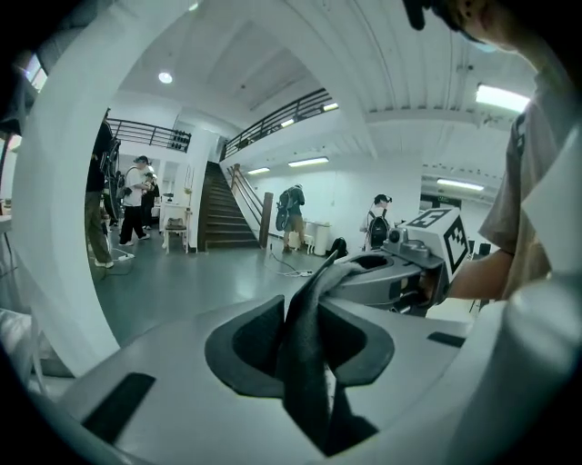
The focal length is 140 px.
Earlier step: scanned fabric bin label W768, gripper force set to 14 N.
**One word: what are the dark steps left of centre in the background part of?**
Staircase

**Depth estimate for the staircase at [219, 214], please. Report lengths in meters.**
About 3.05 m.

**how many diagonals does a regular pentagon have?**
A regular pentagon has five diagonals.

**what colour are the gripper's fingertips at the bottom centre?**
They're dark grey to black.

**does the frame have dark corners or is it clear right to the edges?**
The corners are dark, with heavy black vignetting around the fisheye view.

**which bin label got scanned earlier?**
Bin label W768

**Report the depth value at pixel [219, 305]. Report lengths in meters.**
About 1.01 m.

